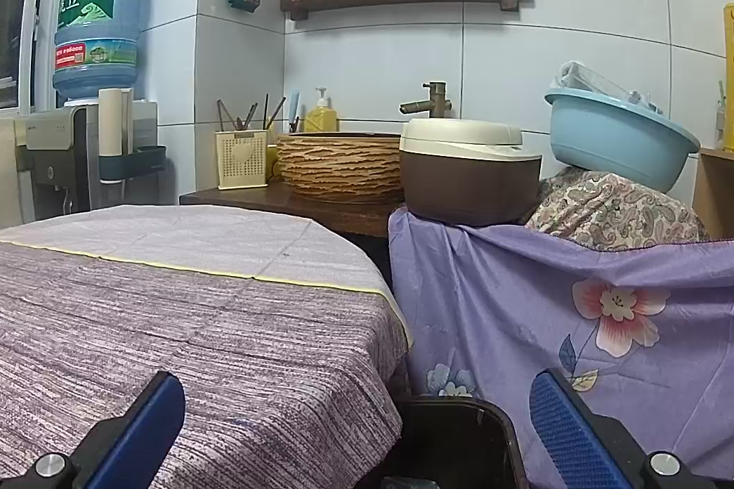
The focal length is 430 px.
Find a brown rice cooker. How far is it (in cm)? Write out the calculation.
Location: (468, 179)
Opposite edges: (464, 224), (473, 120)
Size in the image = sqrt((473 - 464)**2 + (224 - 120)**2) = 104 px
True size ~ 18.0 cm
Depth = focal length * true size / size in the image = 430 * 18.0 / 104 = 74.4 cm
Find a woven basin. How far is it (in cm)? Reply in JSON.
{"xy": [343, 166], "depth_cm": 86.6}
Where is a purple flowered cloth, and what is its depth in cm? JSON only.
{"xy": [707, 358], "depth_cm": 39.4}
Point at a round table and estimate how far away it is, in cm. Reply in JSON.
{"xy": [188, 329], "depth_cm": 37.5}
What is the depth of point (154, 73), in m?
1.062
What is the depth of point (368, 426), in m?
0.334
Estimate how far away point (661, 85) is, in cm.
86.9
